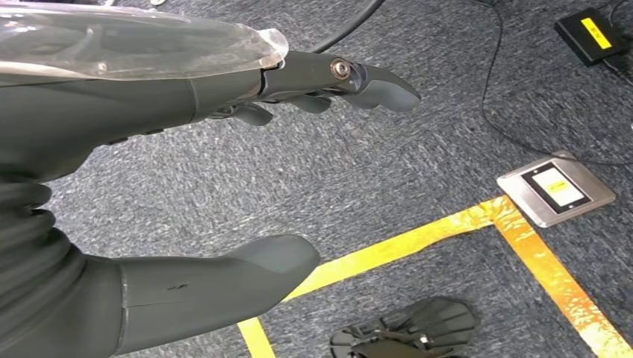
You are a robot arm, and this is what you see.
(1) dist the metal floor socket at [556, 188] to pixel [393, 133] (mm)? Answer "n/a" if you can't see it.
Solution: Estimated: 284 millimetres.
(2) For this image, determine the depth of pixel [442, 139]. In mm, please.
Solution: 571 millimetres from the camera.
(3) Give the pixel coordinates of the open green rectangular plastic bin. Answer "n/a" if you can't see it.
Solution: n/a
